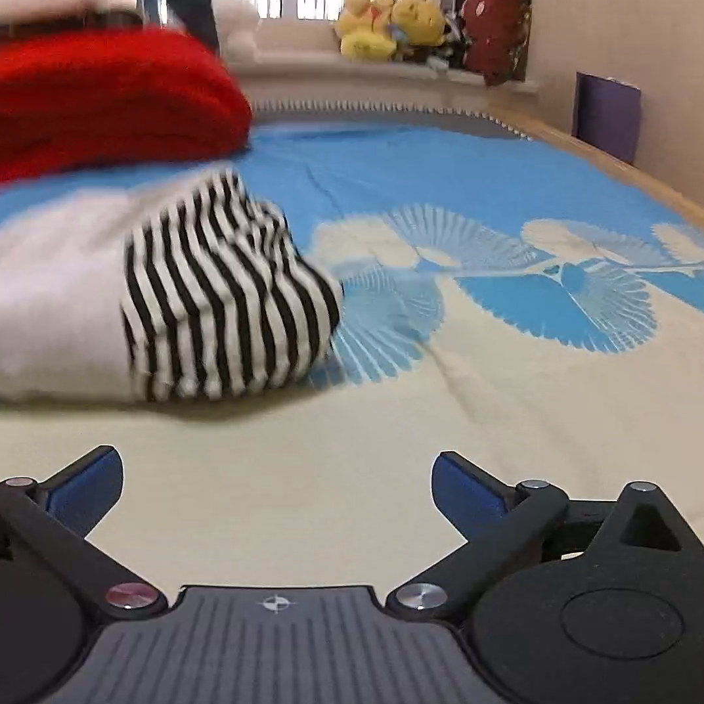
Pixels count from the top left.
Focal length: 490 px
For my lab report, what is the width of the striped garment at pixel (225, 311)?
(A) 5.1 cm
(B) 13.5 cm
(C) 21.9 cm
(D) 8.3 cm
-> B
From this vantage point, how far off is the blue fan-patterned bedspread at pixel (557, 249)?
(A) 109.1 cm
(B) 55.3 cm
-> B
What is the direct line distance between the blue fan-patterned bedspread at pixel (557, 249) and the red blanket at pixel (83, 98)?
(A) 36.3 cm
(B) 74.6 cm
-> B
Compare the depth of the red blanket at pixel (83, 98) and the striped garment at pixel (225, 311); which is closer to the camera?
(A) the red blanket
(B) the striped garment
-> B
